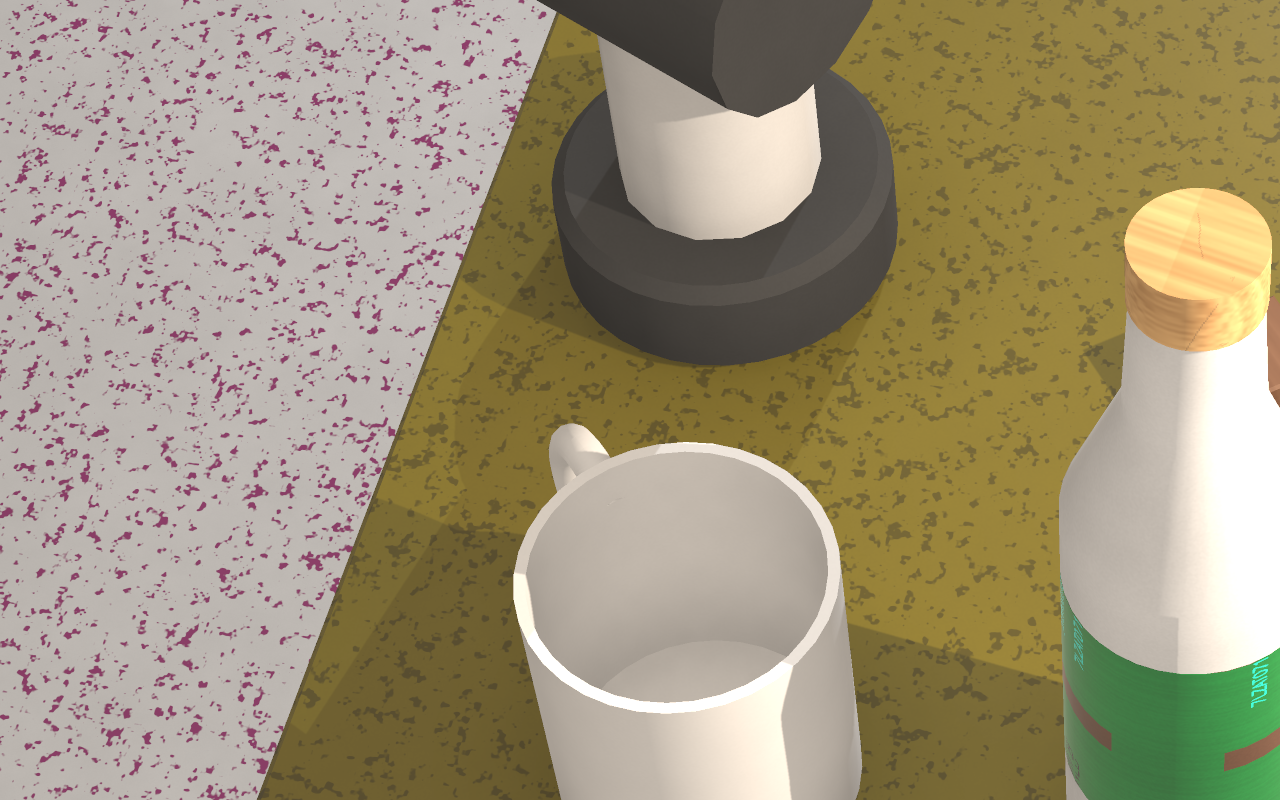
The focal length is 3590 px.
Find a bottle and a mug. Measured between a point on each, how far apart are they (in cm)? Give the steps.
Bottle: at (1179, 525), depth ≈ 78.0 cm
Mug: at (684, 623), depth ≈ 95.6 cm
Difference in the image plane ≈ 11.0 cm
Depth difference = 95.6 − 78.0 = 17.6 cm
Total distance = √(difference in the image plane² + depth difference²) = √(11.0² + 17.6²) = 20.8 cm
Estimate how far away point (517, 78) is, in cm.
220.7
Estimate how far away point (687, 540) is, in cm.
92.7
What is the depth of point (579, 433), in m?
0.919
